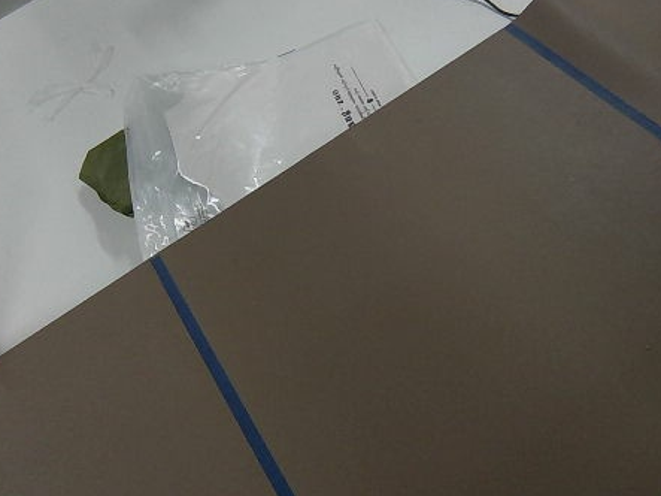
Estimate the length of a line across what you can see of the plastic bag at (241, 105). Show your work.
Real size ≈ 35.6 cm
Edge pixels: (130, 177), (371, 22)
Size in pixels = √((371 − 130)² + (177 − 22)²) = 287 px
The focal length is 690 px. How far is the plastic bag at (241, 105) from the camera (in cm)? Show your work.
Depth = focal length × real size / size in pixels = 690 × 35.6 / 287 = 85.6 cm
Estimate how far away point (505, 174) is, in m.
0.580
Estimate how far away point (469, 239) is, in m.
0.554
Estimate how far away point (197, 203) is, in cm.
73.1
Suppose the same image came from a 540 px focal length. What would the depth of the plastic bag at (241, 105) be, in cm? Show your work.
Depth = focal length × real size / size in pixels = 540 × 35.6 / 287 = 67.0 cm
